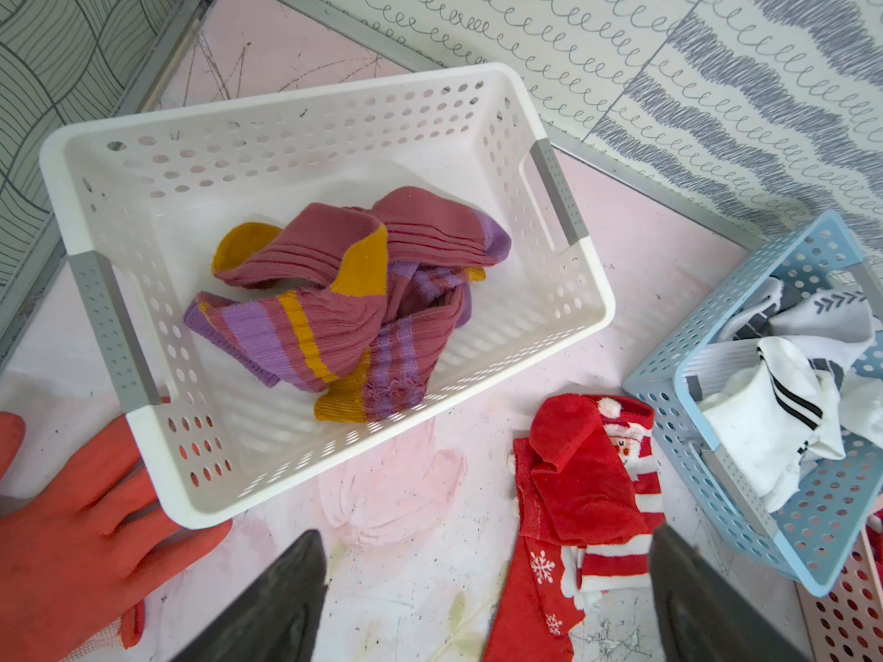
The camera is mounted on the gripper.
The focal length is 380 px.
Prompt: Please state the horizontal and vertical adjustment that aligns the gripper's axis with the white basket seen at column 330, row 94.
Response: It's 10.3 centimeters to the left and 10.5 centimeters up in the gripper's frame.

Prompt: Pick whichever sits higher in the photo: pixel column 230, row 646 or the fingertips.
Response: The fingertips are higher in the photo.

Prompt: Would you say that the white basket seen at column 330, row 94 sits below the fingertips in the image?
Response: No.

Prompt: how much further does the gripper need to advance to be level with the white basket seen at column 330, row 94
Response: Around 22.7 centimeters forward.

